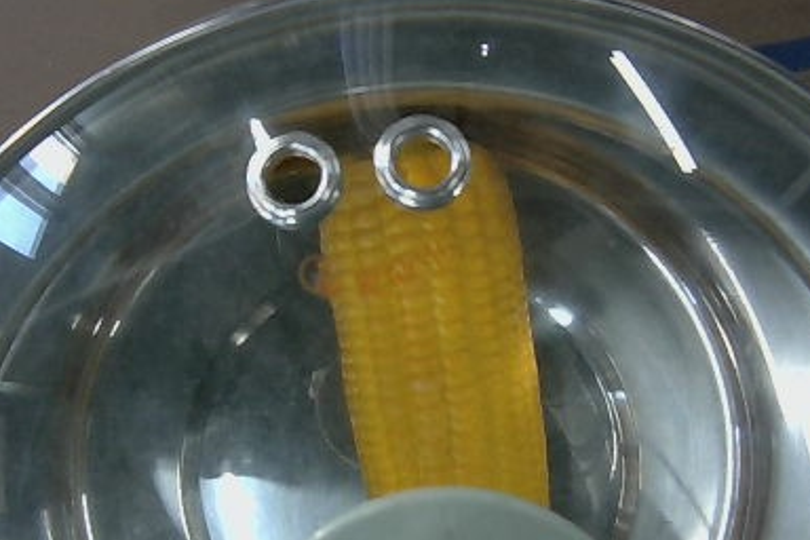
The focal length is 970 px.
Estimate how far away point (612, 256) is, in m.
0.25
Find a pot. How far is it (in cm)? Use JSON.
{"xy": [104, 410], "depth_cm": 23.9}
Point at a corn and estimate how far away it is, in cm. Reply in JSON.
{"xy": [422, 285], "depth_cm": 22.5}
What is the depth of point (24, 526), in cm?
22.4
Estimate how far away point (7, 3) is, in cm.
30.7
